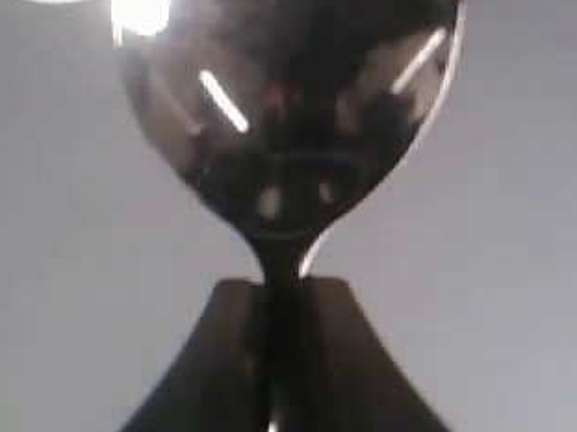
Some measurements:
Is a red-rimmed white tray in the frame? nope
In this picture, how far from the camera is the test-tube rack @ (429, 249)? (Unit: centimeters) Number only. can't see any test-tube rack
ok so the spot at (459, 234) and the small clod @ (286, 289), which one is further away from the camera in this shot small clod not visible
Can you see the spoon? yep
